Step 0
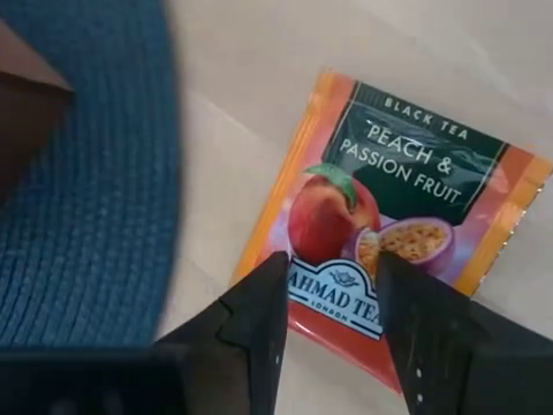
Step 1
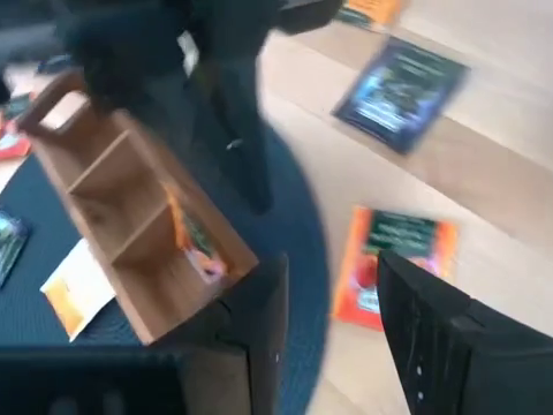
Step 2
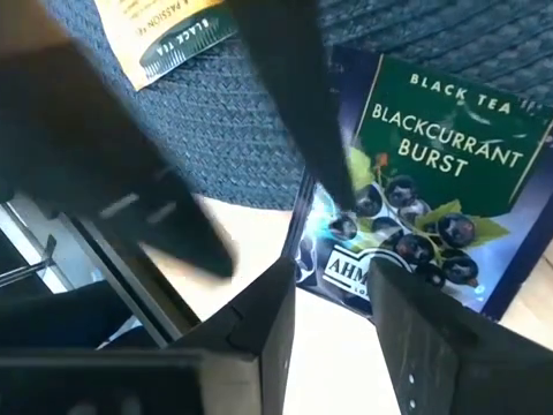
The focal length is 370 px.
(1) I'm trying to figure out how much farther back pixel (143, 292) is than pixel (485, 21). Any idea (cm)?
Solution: Pixel (143, 292) is 9.4cm farther back.
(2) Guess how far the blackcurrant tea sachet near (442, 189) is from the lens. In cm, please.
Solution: 9.0cm or so.
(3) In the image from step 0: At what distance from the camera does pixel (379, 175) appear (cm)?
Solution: 9.4cm.
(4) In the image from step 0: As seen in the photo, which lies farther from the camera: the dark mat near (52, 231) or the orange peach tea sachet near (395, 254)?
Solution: The dark mat lies farther out.
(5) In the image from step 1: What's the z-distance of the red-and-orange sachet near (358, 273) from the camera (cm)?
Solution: Its depth is about 23.7cm.
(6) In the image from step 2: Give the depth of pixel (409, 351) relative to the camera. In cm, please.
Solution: 7.3cm or so.
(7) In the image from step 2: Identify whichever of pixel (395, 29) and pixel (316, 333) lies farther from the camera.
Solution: It's pixel (316, 333).
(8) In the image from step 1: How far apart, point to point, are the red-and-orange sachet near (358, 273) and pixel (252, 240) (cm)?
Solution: Close to 8.5cm.
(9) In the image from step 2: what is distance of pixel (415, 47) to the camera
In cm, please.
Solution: Looks like 8.8cm.
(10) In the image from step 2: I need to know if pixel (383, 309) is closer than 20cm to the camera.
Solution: Yes
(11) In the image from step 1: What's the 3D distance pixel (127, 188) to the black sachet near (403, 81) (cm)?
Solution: About 24.1cm apart.
